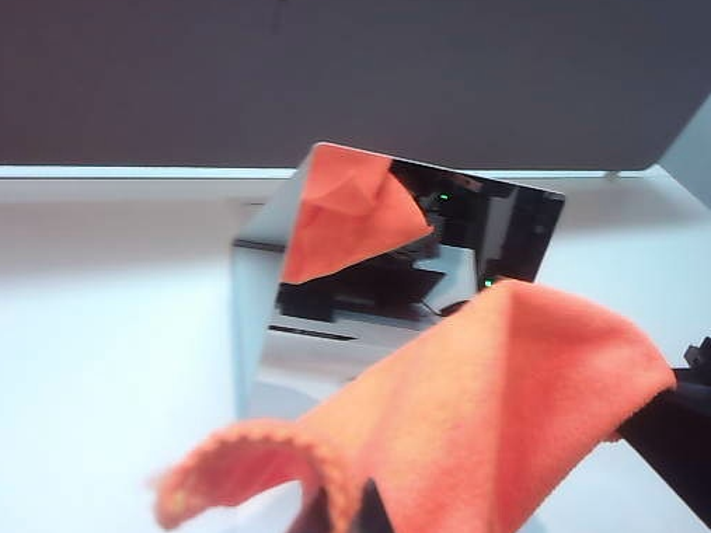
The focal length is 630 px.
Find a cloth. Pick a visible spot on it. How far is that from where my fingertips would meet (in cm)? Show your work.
Where the fingertips would meet: at (346, 505), depth ≈ 9.5 cm
Cloth: at (358, 213), depth ≈ 40.9 cm
Forward = object depth - fingertip depth = 40.9 - 9.5 = 31.4 cm
Right of the fingertips ≈ -2.3 cm
Down from the fingertips ≈ -6.1 cm
Distance = sqrt(forward^2 + right^2 + down^2) = sqrt(31.4^2 + (-2.3)^2 + (-6.1)^2) = 32.1 cm
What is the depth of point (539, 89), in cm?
82.6
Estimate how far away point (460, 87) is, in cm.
75.4
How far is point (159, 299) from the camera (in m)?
0.54
